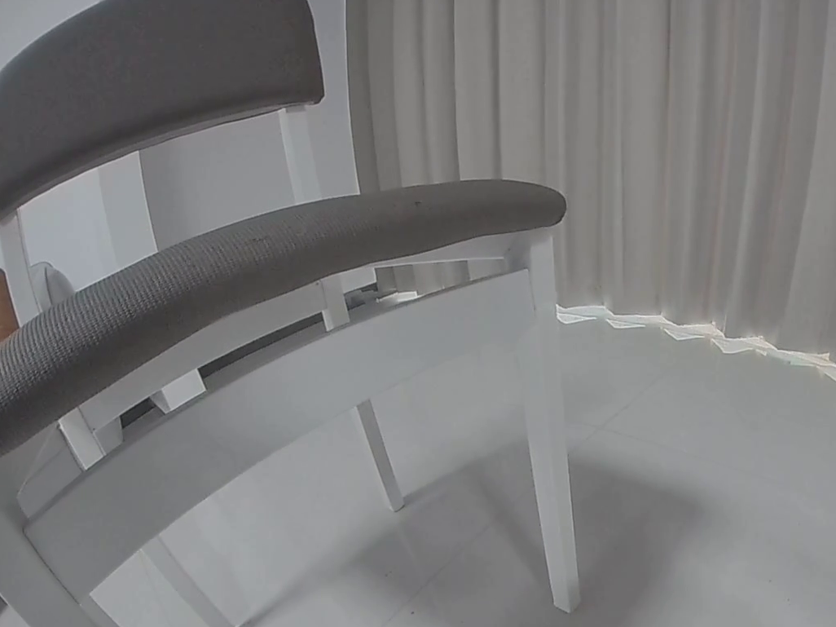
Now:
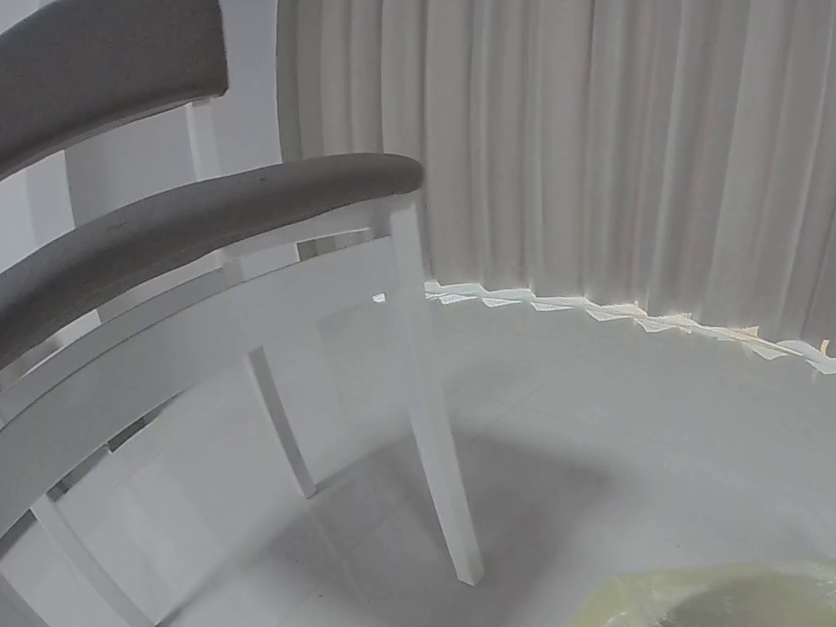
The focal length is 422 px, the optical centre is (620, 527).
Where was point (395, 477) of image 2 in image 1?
[484, 495]
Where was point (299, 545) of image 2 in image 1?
[388, 558]
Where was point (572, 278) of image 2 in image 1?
[650, 296]
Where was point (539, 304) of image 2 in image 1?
[615, 321]
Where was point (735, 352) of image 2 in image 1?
[811, 377]
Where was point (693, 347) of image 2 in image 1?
[769, 371]
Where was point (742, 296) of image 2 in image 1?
[821, 321]
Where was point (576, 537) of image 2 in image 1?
[669, 568]
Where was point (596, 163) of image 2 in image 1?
[676, 183]
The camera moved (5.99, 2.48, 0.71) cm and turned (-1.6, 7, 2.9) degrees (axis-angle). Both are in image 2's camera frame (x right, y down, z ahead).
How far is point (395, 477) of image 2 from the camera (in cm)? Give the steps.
Same point in image 1: (484, 495)
Lens distortion: too large to triangulate
Depth by eye ≈ 64.9 cm
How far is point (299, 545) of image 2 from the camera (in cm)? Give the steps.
Same point in image 1: (388, 558)
Lens distortion: too large to triangulate
Depth by eye ≈ 52.8 cm
